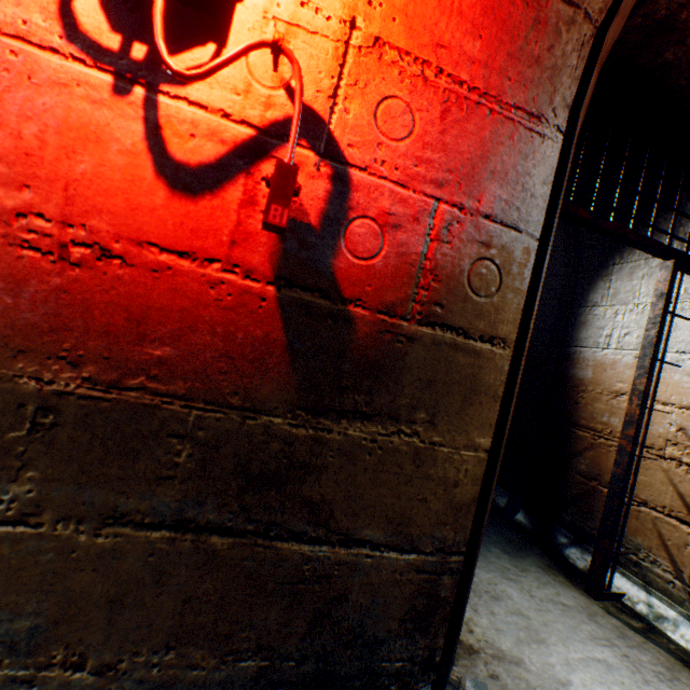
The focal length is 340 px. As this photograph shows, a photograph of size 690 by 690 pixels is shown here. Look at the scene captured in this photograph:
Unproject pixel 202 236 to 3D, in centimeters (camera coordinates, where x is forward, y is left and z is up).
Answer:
(80, 33, 25)

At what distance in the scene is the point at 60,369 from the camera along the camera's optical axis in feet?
2.45

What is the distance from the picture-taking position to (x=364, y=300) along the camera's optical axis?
912 millimetres

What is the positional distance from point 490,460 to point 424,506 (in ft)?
0.81

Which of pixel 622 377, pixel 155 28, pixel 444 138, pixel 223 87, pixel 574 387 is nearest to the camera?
pixel 155 28

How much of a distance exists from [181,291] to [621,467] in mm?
2565

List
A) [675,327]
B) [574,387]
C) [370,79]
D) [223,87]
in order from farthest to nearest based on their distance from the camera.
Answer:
1. [574,387]
2. [675,327]
3. [370,79]
4. [223,87]

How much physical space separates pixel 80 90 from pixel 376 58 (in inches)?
27.1

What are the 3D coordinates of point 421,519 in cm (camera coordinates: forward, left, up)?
(99, -22, -50)

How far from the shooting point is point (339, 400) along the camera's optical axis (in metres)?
0.91

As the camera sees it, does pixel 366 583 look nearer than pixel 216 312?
No

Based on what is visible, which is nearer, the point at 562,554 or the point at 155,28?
the point at 155,28

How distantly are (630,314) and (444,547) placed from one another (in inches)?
98.7

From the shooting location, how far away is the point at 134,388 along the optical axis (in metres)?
0.79

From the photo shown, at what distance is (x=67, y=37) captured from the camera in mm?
720

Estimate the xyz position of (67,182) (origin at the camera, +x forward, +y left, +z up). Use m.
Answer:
(0.73, 0.59, 0.34)

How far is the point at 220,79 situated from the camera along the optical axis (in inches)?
31.4

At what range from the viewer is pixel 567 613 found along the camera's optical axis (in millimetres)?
1901

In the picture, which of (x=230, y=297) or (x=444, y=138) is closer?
(x=230, y=297)

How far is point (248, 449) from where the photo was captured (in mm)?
856

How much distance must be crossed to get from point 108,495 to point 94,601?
25 cm

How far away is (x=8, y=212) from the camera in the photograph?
710 millimetres

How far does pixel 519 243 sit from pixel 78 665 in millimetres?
1546
